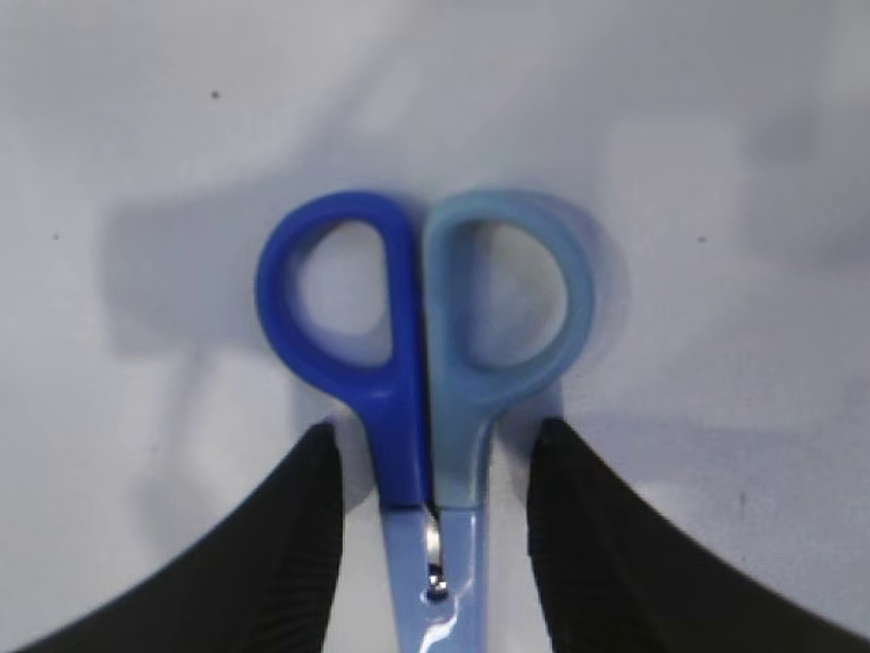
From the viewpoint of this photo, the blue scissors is 0.112 m away.
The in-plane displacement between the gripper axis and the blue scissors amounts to 0.001 m to the left and 0.011 m up.
